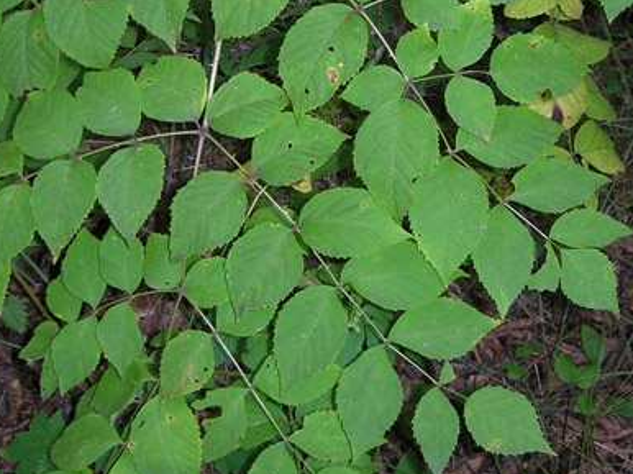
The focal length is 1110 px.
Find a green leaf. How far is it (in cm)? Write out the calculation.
Location: (504, 258)
Edge pixels: (502, 319), (504, 207)
Apparent size = sqrt((504 - 502)^2 + (319 - 207)^2) = 112 px
True size: about 10.0 cm
Depth = focal length * true size / apparent size = 1110 * 10.0 / 112 = 99.1 cm
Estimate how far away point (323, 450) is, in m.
1.089
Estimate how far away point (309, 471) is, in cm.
111.1
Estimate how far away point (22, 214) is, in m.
1.073
